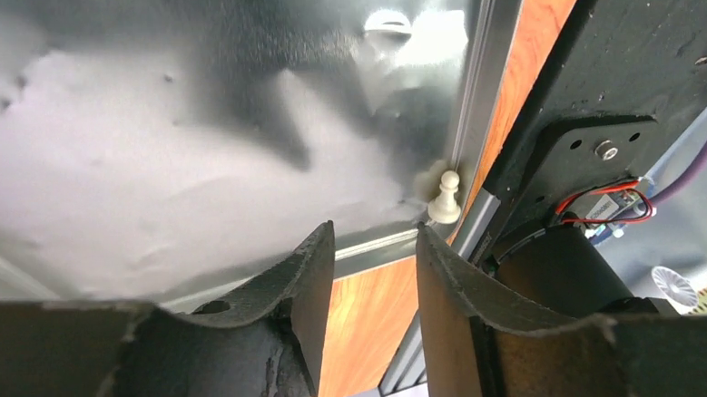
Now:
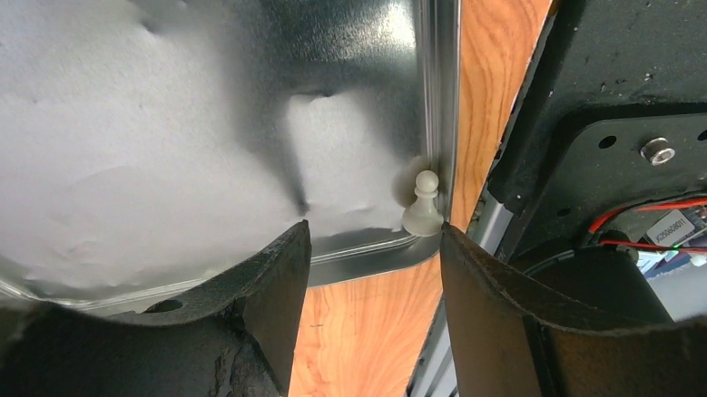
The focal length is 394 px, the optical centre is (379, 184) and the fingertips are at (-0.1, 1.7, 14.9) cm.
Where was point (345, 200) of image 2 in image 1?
[383, 198]
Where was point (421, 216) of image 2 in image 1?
[443, 206]
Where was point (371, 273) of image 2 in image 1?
[382, 263]
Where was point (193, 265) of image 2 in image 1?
[243, 265]
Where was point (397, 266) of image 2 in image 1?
[405, 256]
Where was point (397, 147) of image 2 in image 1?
[429, 154]
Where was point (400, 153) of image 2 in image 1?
[430, 159]
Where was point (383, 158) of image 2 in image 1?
[416, 163]
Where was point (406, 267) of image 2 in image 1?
[411, 256]
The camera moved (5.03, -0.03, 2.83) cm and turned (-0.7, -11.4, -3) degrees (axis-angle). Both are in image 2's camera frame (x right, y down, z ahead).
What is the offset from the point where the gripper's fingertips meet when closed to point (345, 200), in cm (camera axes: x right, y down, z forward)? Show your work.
Same point in image 1: (383, 198)
Lens distortion: small
Without the rotation = (383, 198) rotated by (0.7, 11.4, 3) degrees = (462, 196)
Shift in x = 462 - 345 = 117 px
Pixels from centre = 462 - 379 = 83 px
Depth = (focal length * move right - pixels from centre * move ahead) / shift = (394 * 5.03 - 83 * 2.83) / 117 = (1981.82 - 234.89) / 117 = 1746.93 / 117 = 14.9 cm
Right of the camera = (x - centre x) * depth / focal length = (345 - 379) * 14.9 / 394 = -1.3 cm
Down from the camera = (y - centre y) * depth / focal length = (200 - 184) * 14.9 / 394 = 0.6 cm
Offset = (right, down, depth) - fingertips = (-1.3, 0.6, 14.9) - (-0.1, 1.7, 14.9) = (-1.2, -1.1, 0.0) cm
Between the fingers? maybe
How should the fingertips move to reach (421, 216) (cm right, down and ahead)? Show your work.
Same point in image 1: (443, 206)
Lens distortion: small
Without the rotation = (443, 206) rotated by (0.7, 11.4, 3) degrees = (526, 208)
Shift in x = 526 - 421 = 105 px
Pixels from centre = 526 - 379 = 147 px
Depth = (focal length * move right - pixels from centre * move ahead) / shift = (394 * 5.03 - 147 * 2.83) / 105 = (1981.82 - 416.01) / 105 = 1565.81 / 105 = 14.9 cm
Right of the camera = (x - centre x) * depth / focal length = (421 - 379) * 14.9 / 394 = 1.6 cm
Down from the camera = (y - centre y) * depth / focal length = (216 - 184) * 14.9 / 394 = 1.2 cm
Offset = (right, down, depth) - fingertips = (1.6, 1.2, 14.9) - (-0.1, 1.7, 14.9) = (1.7, -0.5, 0.0) cm
Between the fingers? yes
